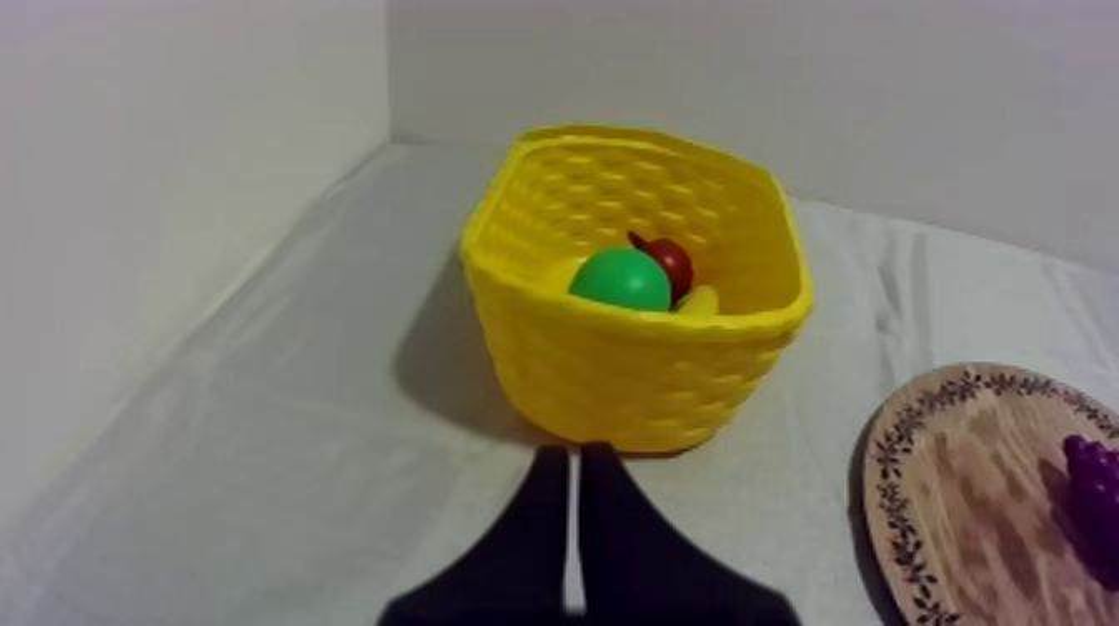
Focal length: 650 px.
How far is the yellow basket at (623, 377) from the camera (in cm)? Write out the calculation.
True span ≈ 18.2 cm
Edge pixels: (464, 240), (790, 341)
Span in pixels = √((790 − 464)² + (341 − 240)²) = 341 px
Distance from the camera = focal length × true span / span in pixels = 650 × 18.2 / 341 = 34.7 cm
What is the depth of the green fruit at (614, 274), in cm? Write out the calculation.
True span ≈ 6.2 cm
Edge pixels: (580, 268), (670, 286)
Span in pixels = √((670 − 580)² + (286 − 268)²) = 92 px
Distance from the camera = focal length × true span / span in pixels = 650 × 6.2 / 92 = 43.8 cm
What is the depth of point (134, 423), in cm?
37.5
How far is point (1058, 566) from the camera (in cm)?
29.8
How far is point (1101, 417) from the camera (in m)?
0.400
